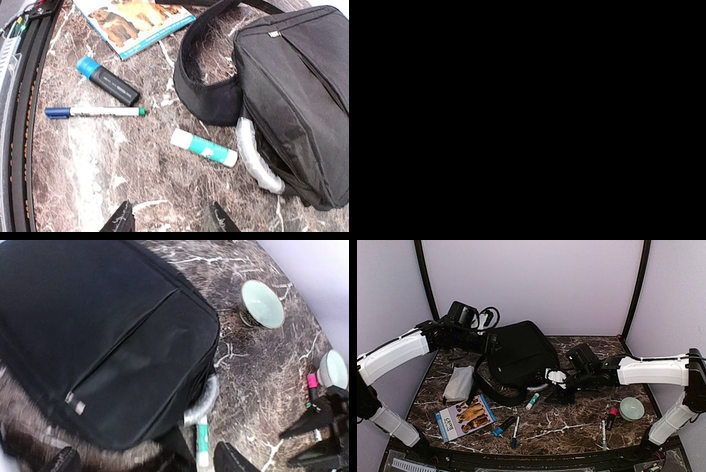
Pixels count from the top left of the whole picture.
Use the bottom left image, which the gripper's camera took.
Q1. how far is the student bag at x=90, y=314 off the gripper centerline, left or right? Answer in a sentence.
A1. Measured left/right from the fingertips, the student bag at x=90, y=314 sits 0.079 metres left.

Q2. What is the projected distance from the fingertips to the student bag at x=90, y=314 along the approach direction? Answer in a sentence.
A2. Along where the gripper points, the separation between its tips and the student bag at x=90, y=314 is 0.239 metres.

